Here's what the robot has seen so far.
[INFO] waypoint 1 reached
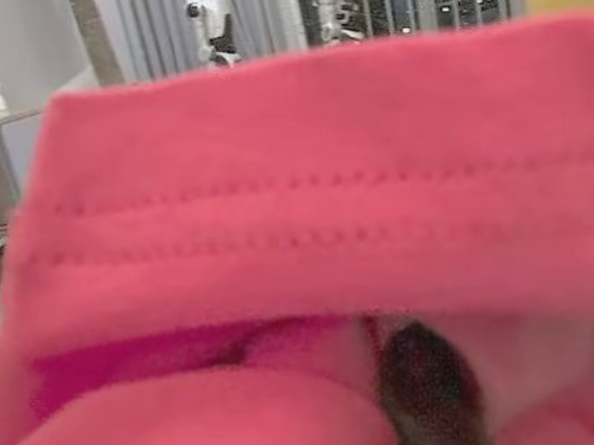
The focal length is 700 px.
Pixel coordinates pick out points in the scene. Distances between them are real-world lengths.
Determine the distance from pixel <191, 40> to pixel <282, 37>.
around 0.50 m

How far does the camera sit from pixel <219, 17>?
around 3.56 m

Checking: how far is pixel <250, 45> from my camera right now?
around 3.84 m

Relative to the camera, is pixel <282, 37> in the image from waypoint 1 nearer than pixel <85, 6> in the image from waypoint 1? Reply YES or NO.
NO

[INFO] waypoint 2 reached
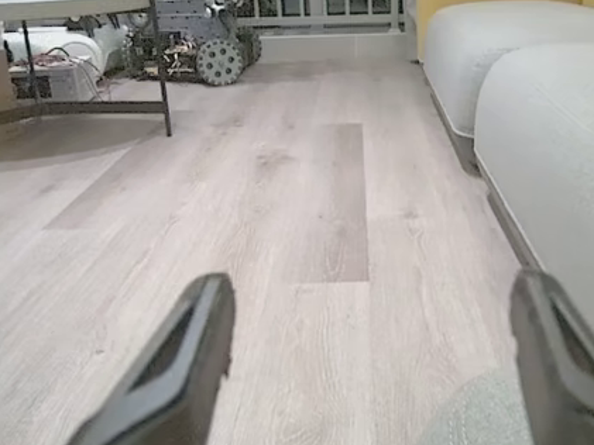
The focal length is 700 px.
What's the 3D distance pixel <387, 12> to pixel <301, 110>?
around 1.48 m

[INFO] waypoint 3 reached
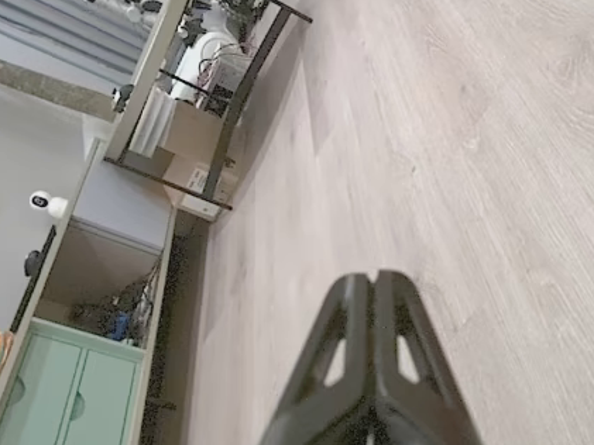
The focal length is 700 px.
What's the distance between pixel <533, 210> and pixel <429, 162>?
around 0.35 m

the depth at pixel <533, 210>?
around 0.89 m

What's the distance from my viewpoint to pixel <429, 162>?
around 1.21 m

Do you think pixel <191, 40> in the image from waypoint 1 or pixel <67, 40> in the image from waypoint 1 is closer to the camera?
pixel <67, 40> in the image from waypoint 1

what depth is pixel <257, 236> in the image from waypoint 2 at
around 1.53 m

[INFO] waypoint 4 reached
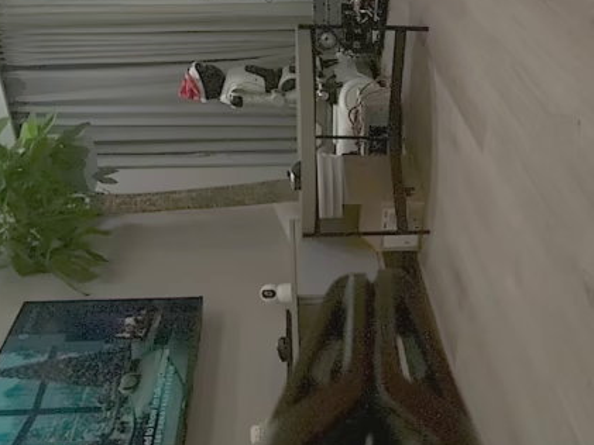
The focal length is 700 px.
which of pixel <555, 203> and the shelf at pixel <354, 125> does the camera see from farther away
the shelf at pixel <354, 125>

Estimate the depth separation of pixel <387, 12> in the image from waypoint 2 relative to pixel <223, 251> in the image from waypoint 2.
around 2.31 m

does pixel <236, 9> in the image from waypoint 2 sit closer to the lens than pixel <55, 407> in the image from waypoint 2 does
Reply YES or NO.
NO

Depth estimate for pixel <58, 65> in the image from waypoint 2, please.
around 2.85 m

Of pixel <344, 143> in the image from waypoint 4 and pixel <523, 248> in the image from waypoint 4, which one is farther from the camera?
pixel <344, 143> in the image from waypoint 4

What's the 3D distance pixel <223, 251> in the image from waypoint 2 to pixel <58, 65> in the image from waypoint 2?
around 1.73 m

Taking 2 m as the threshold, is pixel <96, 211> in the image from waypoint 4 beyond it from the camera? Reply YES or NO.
YES

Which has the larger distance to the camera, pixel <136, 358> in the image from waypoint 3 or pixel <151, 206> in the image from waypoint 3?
pixel <151, 206> in the image from waypoint 3

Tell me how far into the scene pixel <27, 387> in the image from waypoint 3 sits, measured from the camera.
around 1.88 m

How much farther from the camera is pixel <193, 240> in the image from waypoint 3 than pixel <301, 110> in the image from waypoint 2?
0.39 m

